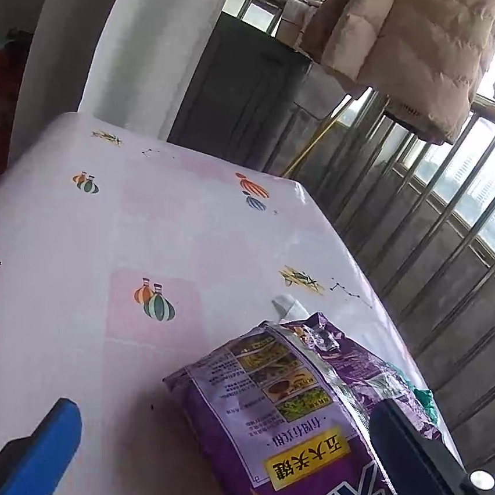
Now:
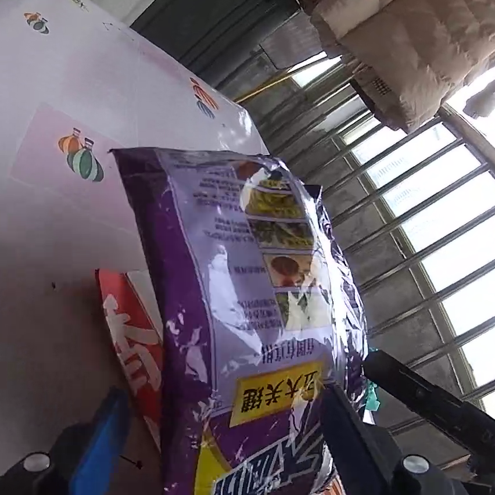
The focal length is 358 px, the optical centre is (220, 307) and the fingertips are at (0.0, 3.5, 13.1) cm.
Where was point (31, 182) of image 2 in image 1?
[122, 338]
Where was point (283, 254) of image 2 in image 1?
[276, 381]
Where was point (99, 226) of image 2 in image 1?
[177, 357]
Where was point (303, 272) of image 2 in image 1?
[294, 383]
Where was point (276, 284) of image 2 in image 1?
[274, 401]
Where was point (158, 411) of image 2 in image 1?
[222, 491]
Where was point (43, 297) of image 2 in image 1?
[146, 416]
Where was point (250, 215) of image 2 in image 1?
[249, 372]
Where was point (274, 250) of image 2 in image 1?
[269, 382]
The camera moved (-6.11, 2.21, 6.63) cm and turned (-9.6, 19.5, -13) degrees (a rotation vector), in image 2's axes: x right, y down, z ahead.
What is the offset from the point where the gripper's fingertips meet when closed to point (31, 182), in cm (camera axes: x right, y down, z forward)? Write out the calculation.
Same point in image 1: (122, 338)
Lens distortion: too large to triangulate
Depth by eye ≈ 17.3 cm
Right of the camera ≈ -10.7 cm
Down from the camera ≈ -7.1 cm
Offset = (right, down, depth) - fingertips = (-10.7, -7.1, 17.3) - (0.0, 3.5, 13.1) = (-10.7, -10.6, 4.2) cm
Between the fingers? no
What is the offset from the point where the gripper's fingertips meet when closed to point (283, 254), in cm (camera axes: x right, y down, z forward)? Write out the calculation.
Same point in image 1: (276, 381)
Lens distortion: small
With the camera's turn undone = (276, 381) rotated by (9.6, -19.5, 13) degrees = (143, 317)
Parallax in x = 143 - 283 = -140 px
Pixels from centre = 143 - 220 = -77 px
Depth = (focal length · move right - pixels from centre · move ahead) / parallax = (358 · (-6.11) - (-77) · 6.63) / (-140) = (-2187.38 - (-510.51)) / (-140) = -1676.87 / (-140) = 12.0 cm
Right of the camera = (x - centre x) · depth / focal length = (283 - 220) · 12.0 / 358 = 2.1 cm
Down from the camera = (y - centre y) · depth / focal length = (254 - 307) · 12.0 / 358 = -1.8 cm
Offset = (right, down, depth) - fingertips = (2.1, -1.8, 12.0) - (0.0, 3.5, 13.1) = (2.1, -5.3, -1.1) cm
Between the fingers? no
